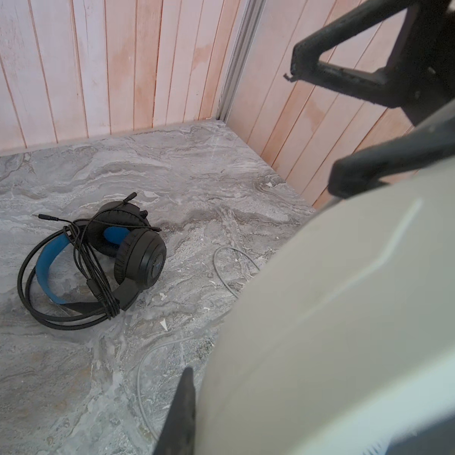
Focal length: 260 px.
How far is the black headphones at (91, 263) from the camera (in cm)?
41.7
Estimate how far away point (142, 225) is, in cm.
43.3
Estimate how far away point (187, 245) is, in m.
0.545
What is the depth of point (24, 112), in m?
0.567
